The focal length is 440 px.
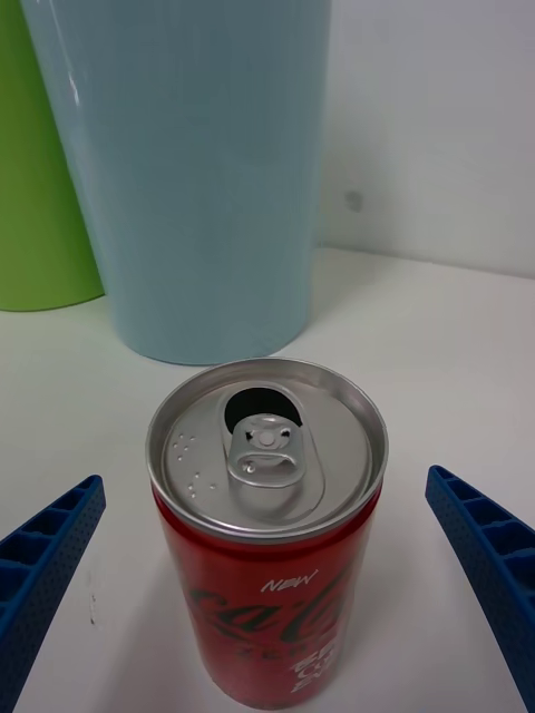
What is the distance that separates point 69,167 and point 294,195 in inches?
4.96

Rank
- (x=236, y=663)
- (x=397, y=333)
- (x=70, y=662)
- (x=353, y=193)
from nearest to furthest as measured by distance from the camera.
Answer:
(x=236, y=663) → (x=70, y=662) → (x=397, y=333) → (x=353, y=193)

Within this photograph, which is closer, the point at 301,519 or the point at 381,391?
the point at 301,519

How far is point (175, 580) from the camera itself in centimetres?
17.2

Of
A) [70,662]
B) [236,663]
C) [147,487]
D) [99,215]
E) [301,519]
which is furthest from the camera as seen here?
[99,215]

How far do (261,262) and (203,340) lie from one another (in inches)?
2.30

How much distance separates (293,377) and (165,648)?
0.113 metres

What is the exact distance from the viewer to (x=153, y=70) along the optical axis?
0.598 ft

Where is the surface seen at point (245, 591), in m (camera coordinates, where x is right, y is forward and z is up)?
(-0.003, 0.088, -0.047)

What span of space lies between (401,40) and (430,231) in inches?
5.76

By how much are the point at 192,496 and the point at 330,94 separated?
0.375 metres

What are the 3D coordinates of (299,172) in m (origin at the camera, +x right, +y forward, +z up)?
(0.020, 0.237, 0.102)

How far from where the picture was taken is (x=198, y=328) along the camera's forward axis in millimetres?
262

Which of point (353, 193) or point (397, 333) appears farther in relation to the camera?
point (353, 193)

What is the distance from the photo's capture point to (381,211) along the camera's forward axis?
0.393 m

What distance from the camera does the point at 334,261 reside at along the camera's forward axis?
1.324 ft

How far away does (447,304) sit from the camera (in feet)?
1.109

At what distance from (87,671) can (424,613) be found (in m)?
0.121

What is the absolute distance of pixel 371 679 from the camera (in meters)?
0.145

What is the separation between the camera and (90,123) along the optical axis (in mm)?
203

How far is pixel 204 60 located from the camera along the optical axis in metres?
0.182

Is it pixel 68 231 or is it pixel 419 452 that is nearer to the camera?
pixel 419 452

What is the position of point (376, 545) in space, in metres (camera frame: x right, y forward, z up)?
(0.047, 0.182, -0.078)
